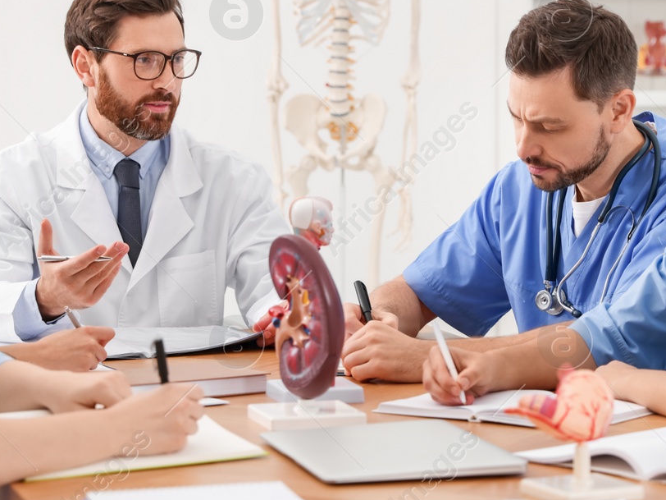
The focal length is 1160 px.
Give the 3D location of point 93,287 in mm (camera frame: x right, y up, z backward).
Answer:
(-484, -75, -2395)

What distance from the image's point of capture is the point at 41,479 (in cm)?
153

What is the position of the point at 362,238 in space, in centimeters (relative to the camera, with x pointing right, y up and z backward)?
(13, 5, -495)

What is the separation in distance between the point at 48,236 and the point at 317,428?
90 cm

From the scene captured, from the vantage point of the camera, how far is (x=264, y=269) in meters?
2.97

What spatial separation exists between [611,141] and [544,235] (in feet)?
0.91

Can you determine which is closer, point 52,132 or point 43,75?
point 52,132

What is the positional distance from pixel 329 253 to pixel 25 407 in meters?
3.08

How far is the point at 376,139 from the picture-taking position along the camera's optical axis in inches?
163

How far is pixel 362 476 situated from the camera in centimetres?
149

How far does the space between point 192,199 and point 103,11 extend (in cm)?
53

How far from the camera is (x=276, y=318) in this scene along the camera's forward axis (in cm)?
193

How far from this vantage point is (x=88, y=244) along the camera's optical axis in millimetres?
2891

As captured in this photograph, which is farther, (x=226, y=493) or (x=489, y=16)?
(x=489, y=16)

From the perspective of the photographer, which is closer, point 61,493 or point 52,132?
point 61,493

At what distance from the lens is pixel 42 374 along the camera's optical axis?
6.02 ft

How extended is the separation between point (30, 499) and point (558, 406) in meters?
0.66

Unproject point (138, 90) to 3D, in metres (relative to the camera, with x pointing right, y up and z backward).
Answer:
(-0.49, 0.40, -2.95)

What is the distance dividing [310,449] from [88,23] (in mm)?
1732

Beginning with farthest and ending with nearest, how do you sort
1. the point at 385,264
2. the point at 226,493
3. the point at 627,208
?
the point at 385,264 > the point at 627,208 > the point at 226,493

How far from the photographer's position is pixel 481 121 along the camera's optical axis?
16.4 feet

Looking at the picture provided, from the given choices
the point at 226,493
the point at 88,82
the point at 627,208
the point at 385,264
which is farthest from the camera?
the point at 385,264

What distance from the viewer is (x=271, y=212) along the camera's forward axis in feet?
10.1
